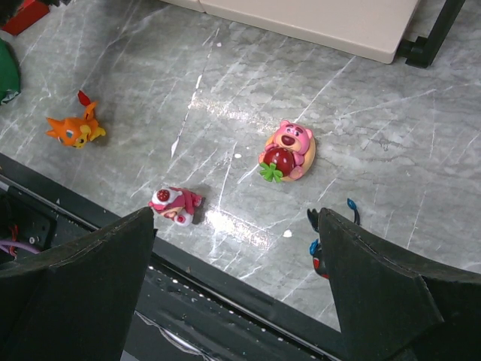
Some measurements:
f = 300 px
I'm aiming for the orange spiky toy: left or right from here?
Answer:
Aligning the TCP with the orange spiky toy requires a shift to the left.
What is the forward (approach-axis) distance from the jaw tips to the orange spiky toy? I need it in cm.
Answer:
Along where the gripper points, the separation between its tips and the orange spiky toy is 19.5 centimetres.
